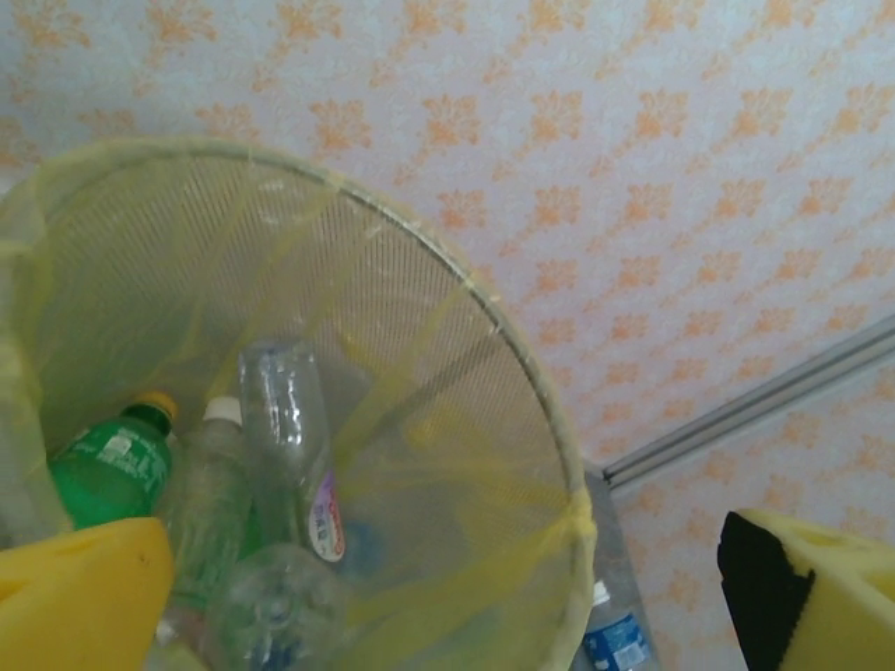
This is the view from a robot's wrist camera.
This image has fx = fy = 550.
Relative to the point where the closed fingertips meet, find the position of the bottle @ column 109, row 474 along the camera axes x right, y down, z forward. Give the answer in meters.
Answer:
-0.179, 0.039, 0.200
